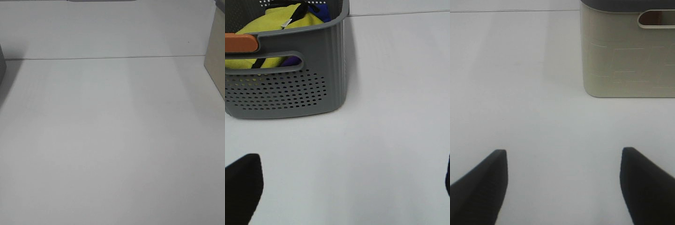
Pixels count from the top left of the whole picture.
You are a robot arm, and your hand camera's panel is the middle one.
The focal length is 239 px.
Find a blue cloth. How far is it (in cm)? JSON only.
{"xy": [323, 11], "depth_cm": 56.3}
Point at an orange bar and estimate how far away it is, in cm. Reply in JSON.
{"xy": [228, 42], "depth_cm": 28.4}
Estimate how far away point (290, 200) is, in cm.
34.1
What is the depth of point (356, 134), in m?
0.408
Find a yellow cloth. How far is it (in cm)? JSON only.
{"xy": [282, 22], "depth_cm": 45.5}
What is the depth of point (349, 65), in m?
0.524
